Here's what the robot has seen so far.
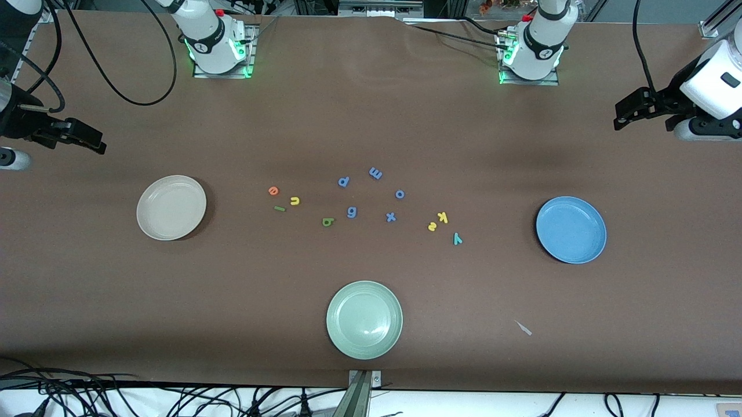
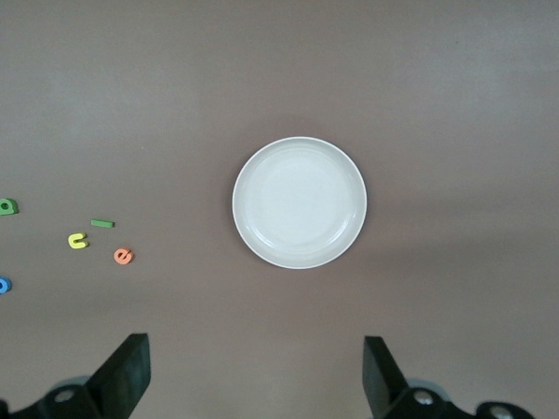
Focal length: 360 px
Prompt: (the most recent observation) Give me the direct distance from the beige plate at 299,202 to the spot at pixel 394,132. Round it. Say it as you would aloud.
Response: Eighteen centimetres.

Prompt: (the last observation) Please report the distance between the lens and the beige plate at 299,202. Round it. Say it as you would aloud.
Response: Fifty-five centimetres.

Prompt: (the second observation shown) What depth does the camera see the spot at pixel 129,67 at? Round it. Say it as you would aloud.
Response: Fifty-two centimetres.

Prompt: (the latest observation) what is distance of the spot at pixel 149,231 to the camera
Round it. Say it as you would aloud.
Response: Fifty-seven centimetres.

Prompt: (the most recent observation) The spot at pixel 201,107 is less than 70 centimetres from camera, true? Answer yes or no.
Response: Yes.

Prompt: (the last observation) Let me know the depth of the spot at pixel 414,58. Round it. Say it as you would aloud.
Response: Fifty-two centimetres.

